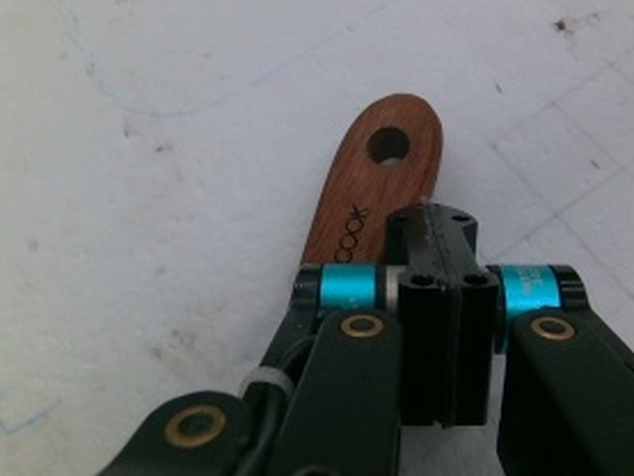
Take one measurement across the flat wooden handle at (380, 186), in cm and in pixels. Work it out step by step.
Real span ≈ 2.1 cm
Edge pixels: (330, 170), (422, 200)
Span in pixels = √((422 − 330)² + (200 − 170)²) = 97 px
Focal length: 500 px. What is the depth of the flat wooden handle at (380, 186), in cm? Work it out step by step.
Distance = focal length × real span ÷ span in pixels = 500 × 2.1 ÷ 97 = 10.8 cm
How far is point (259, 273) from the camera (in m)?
0.119
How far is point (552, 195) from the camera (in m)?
0.118
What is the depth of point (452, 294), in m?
0.070
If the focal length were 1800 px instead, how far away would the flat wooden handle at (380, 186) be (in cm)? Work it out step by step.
Distance = focal length × real span ÷ span in pixels = 1800 × 2.1 ÷ 97 = 39.0 cm
